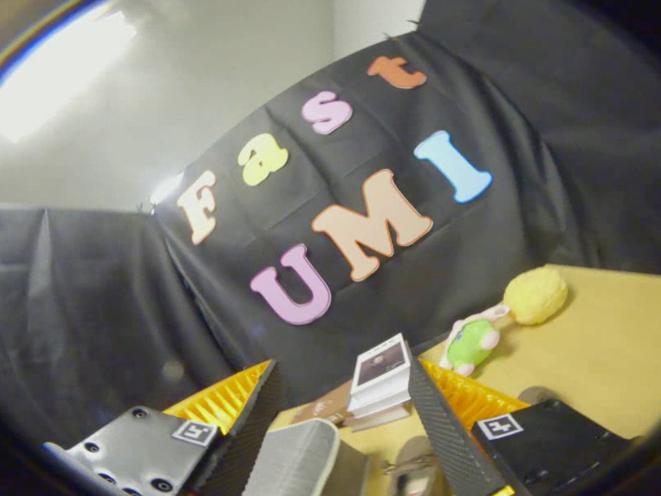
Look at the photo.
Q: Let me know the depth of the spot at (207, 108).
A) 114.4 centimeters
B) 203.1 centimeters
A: A
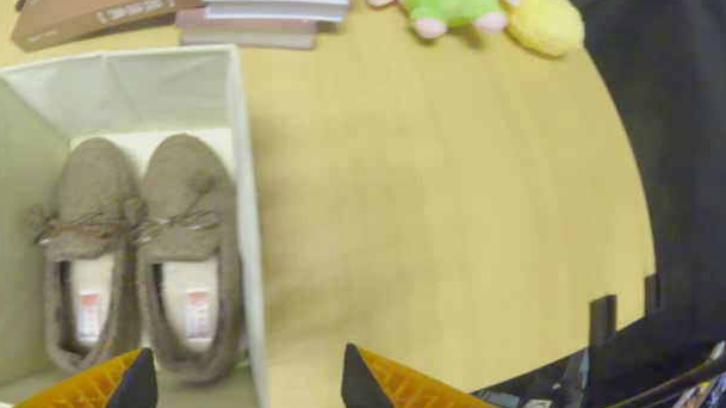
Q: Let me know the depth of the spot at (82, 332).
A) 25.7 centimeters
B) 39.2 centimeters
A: A
